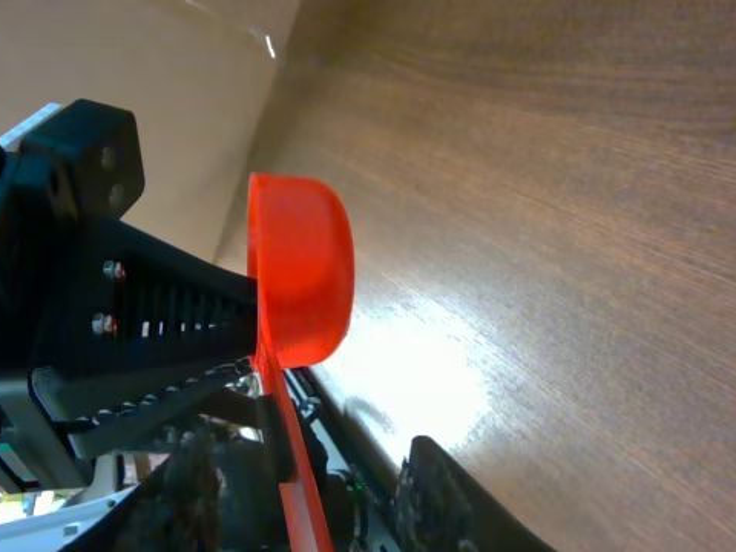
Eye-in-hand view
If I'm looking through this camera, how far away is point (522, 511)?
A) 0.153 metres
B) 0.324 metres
B
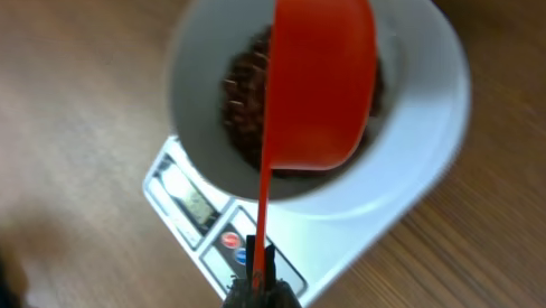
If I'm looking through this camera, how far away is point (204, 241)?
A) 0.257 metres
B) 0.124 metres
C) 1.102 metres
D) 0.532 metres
A
